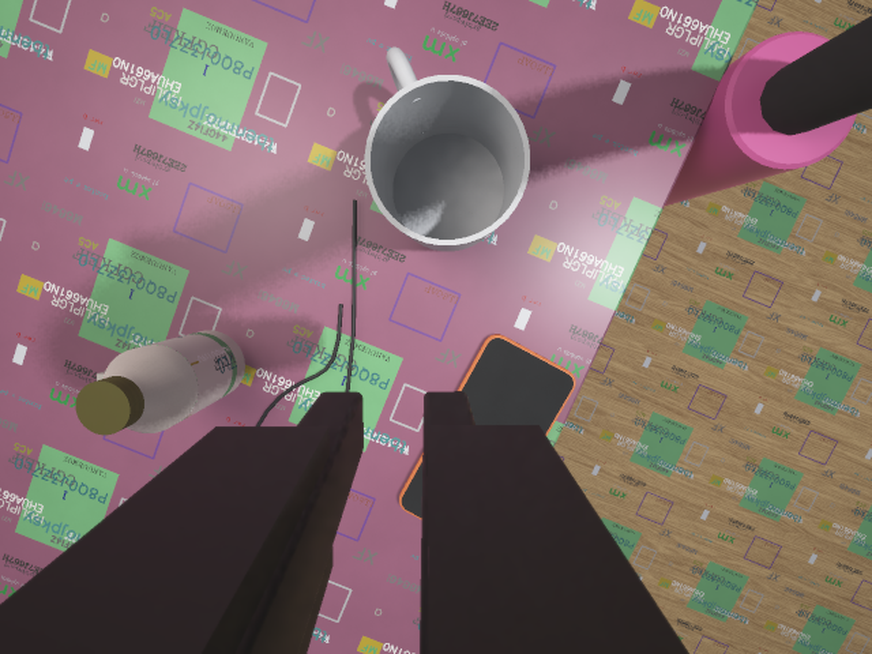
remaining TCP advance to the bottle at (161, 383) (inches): 5.6
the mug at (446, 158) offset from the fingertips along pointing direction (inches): 9.1
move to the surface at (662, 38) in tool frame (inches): right by 7.0, up by 7.9, forward by 9.1
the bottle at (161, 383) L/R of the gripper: left
